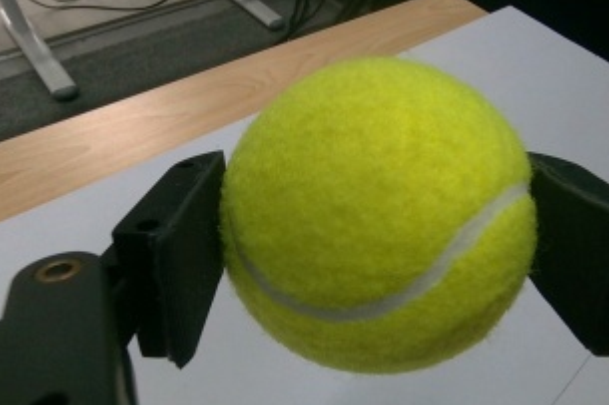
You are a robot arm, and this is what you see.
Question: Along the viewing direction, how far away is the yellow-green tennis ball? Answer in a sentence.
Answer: Its depth is about 6.1 cm.

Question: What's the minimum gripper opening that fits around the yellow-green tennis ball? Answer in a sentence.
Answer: It measures about 5.4 cm.

